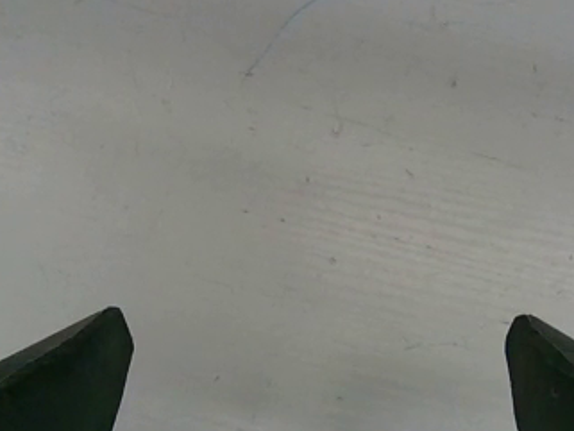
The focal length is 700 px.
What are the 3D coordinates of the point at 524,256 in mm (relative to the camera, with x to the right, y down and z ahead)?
(86, 15, 247)

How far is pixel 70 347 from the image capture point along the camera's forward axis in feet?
0.403

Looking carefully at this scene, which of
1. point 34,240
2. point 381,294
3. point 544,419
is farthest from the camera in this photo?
point 34,240

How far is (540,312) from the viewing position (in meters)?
0.243

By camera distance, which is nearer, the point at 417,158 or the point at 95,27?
the point at 417,158

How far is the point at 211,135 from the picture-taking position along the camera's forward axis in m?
0.270

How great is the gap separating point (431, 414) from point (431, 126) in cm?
10.5

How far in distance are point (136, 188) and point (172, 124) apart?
28 mm

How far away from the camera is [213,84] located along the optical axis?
27.3 cm

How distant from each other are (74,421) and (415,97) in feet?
0.596

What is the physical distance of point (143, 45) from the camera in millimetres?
279

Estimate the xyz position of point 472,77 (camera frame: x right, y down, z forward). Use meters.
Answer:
(0.070, -0.051, 0.260)

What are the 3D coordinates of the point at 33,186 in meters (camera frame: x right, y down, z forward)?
(-0.096, -0.010, 0.276)

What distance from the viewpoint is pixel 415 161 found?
25.8cm

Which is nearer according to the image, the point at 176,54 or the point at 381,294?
the point at 381,294

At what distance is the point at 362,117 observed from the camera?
0.263m

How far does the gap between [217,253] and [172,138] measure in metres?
0.047

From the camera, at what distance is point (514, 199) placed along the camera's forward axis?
0.251 meters

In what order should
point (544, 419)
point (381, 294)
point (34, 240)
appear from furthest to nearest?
point (34, 240) → point (381, 294) → point (544, 419)

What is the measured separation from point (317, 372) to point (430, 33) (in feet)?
0.439

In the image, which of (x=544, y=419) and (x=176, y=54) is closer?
(x=544, y=419)

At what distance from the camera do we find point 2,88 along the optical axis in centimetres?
28.4

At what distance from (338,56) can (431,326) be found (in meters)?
0.107
